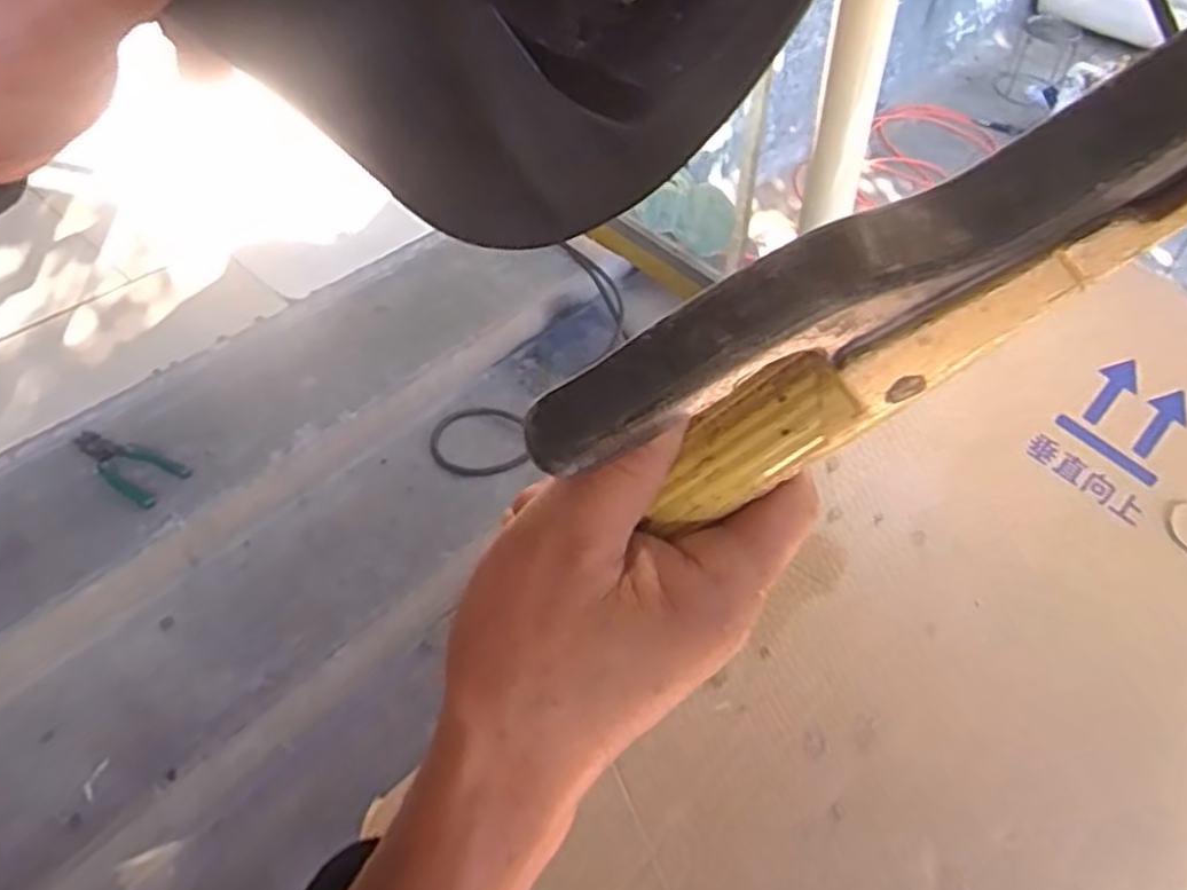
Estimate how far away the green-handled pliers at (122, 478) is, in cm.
126.9
